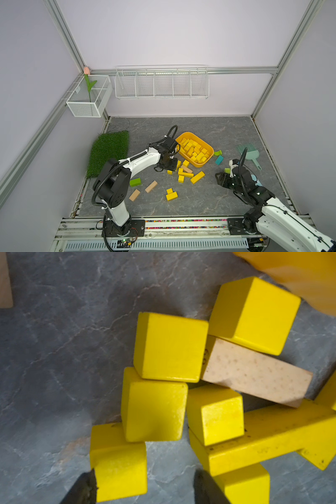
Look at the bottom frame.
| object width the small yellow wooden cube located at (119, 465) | 29 millimetres |
